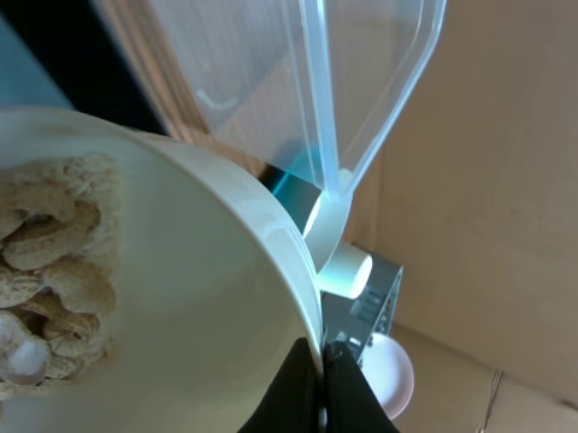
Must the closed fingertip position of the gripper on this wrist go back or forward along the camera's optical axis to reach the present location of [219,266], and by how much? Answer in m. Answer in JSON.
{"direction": "forward", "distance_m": 0.041}

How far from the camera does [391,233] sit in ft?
2.92

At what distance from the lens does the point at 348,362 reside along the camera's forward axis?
0.253 ft

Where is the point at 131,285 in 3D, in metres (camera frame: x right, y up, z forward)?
(-0.057, -0.025, 0.147)

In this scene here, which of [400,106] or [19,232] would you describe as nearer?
[19,232]

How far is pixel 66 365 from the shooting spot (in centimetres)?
14.8

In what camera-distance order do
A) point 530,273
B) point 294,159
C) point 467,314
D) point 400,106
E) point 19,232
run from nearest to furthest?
1. point 19,232
2. point 294,159
3. point 400,106
4. point 530,273
5. point 467,314

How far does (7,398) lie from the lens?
14.1 cm

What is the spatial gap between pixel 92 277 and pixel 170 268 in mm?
28

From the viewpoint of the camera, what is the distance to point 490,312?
0.93 meters

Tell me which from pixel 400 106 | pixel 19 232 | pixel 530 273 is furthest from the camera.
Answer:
pixel 530 273

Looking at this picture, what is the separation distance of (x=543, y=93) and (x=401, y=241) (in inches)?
18.77

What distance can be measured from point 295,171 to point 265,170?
113 millimetres

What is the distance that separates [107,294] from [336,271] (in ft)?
1.07

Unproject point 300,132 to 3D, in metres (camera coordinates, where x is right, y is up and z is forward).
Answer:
(0.006, 0.041, 0.193)

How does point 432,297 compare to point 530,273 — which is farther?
point 432,297

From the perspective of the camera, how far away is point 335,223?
0.43 meters

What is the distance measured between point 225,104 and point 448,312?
983 millimetres

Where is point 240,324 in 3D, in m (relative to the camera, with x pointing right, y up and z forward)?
(-0.017, -0.038, 0.139)

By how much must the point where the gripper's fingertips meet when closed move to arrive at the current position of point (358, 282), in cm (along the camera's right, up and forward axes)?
(7.4, -4.3, 35.8)

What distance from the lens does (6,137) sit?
106 mm

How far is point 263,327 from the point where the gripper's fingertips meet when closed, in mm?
41

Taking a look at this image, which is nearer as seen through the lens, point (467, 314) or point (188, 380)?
point (188, 380)

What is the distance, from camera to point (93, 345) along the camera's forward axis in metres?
0.15

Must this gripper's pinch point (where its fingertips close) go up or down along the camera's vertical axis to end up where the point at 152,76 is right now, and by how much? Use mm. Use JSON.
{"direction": "up", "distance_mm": 106}

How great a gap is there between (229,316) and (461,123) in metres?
0.54

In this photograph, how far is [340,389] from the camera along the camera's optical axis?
0.219 ft
